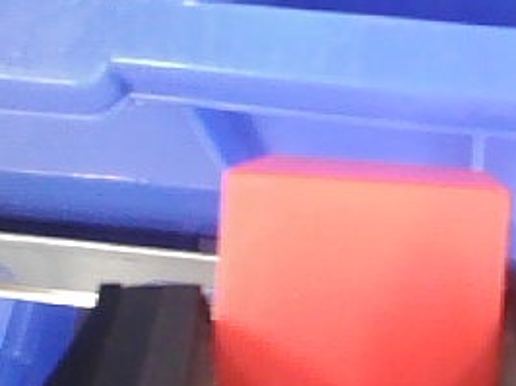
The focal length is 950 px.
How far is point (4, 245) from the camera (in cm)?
35.0
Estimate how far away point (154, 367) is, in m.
0.092
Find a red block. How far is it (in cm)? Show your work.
Location: (363, 274)
Opposite edges: (212, 308), (504, 329)
Size in the image = √((504 - 212)² + (329 - 308)²) = 293 px
Physical size ≈ 3.3 cm
Depth = focal length × physical size / size in the image = 950 × 3.3 / 293 = 10.7 cm
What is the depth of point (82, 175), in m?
0.297
